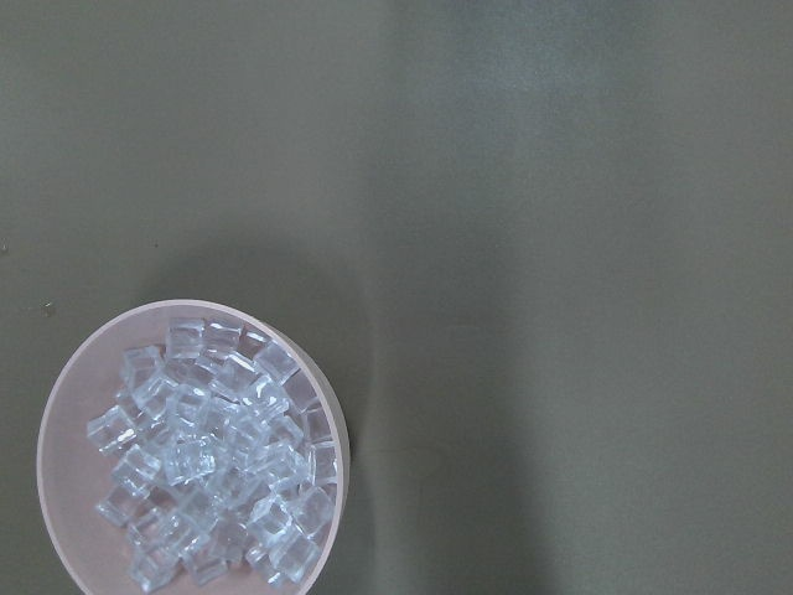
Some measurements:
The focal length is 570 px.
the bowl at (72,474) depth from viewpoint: 0.37 meters.
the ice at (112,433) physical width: 0.03 meters.
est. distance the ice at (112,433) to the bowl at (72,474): 0.03 meters.
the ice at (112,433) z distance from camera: 0.38 meters.
